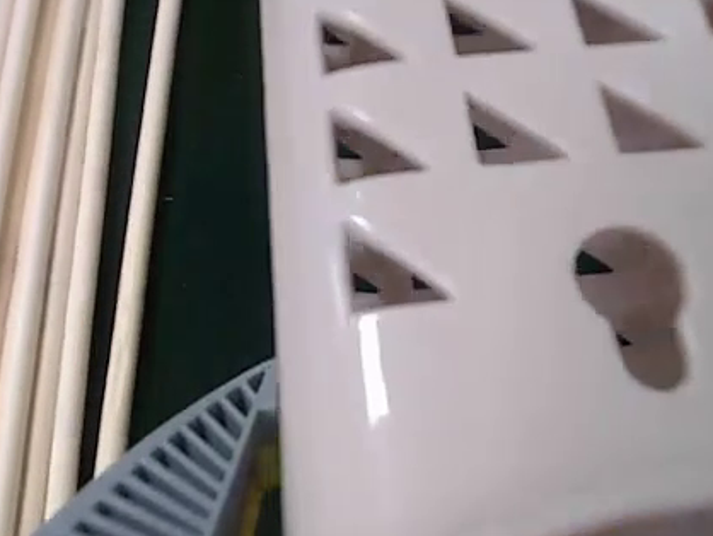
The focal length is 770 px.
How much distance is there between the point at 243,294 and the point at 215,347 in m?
0.014

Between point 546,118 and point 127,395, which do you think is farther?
point 127,395

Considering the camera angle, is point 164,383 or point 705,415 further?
point 164,383

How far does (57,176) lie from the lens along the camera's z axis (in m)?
0.188

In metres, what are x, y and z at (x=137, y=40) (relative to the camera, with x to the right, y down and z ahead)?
(-0.059, -0.062, 0.208)

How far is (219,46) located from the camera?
206 mm

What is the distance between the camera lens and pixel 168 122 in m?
0.196

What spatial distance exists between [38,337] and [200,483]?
85mm

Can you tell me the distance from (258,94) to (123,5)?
0.050m

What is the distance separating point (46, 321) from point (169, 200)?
4.0 cm

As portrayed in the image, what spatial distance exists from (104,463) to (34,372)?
2.6 centimetres

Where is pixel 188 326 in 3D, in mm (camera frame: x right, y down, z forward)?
(-38, 13, 173)

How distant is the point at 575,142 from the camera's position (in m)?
0.098

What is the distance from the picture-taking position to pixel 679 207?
93 millimetres

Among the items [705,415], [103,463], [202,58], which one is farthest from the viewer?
[202,58]

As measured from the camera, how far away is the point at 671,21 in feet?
0.352

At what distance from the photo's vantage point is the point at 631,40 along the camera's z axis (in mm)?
108

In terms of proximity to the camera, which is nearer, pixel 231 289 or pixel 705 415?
pixel 705 415

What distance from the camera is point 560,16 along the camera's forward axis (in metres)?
0.107

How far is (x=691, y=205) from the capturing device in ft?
0.307

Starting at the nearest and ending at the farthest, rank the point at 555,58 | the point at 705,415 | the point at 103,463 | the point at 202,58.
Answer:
the point at 705,415, the point at 555,58, the point at 103,463, the point at 202,58

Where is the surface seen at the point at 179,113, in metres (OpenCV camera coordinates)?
(-0.045, -0.040, 0.197)

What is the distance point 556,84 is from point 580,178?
0.015 metres
